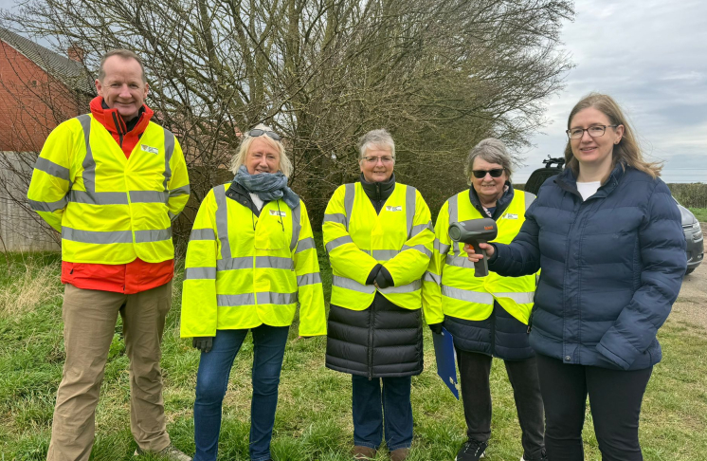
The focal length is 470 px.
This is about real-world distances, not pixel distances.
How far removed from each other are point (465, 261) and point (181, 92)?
499 cm

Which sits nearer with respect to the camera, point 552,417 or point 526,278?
point 552,417

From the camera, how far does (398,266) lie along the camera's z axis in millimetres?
2965

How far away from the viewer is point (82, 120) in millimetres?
2616

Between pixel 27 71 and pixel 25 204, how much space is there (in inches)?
87.7

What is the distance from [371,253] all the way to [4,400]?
10.8 feet

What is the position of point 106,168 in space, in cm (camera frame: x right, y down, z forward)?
(-138, -35, 259)

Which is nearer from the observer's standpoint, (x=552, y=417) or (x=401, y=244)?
(x=552, y=417)

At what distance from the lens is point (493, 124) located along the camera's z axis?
1319cm

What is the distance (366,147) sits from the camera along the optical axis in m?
3.13

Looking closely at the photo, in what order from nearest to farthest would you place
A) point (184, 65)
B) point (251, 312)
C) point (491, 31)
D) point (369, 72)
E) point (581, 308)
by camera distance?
point (581, 308) < point (251, 312) < point (184, 65) < point (369, 72) < point (491, 31)

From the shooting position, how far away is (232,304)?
2.71 m

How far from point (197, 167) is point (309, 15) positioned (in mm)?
3699

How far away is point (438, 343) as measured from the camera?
3332 millimetres

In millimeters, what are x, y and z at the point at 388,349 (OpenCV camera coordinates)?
(220, 760, 3023)

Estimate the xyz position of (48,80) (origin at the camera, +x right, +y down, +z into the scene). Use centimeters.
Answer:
(-423, -209, 639)

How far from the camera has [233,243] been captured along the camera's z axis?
107 inches

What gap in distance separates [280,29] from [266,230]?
235 inches

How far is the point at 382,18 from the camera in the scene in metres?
8.11

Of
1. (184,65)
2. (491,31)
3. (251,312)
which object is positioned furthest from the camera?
(491,31)

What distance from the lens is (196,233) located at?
2.70 meters

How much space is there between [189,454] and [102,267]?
1462 mm

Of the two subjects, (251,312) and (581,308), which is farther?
(251,312)
